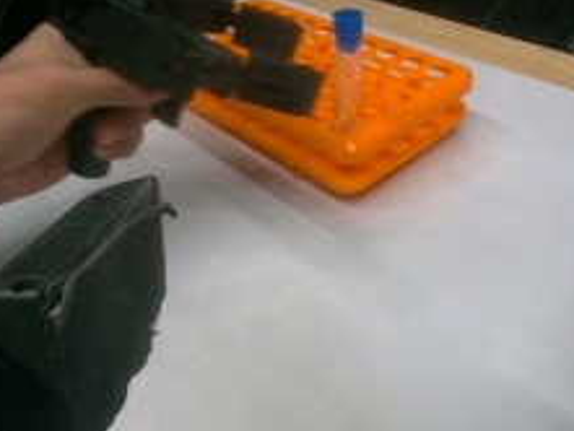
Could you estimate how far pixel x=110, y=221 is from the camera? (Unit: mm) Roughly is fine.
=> Somewhere near 81 mm.
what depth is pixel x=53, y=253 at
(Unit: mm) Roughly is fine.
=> Around 73 mm.
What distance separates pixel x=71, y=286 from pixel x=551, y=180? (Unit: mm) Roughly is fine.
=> I get 338 mm.
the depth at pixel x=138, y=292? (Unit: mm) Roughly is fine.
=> About 86 mm from the camera.
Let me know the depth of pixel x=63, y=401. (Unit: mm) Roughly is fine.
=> That's 70 mm.
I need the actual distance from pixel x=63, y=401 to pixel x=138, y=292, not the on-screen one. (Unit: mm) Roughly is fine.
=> roughly 20 mm
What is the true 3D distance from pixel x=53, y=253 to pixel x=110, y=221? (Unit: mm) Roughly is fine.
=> Estimated: 10 mm.
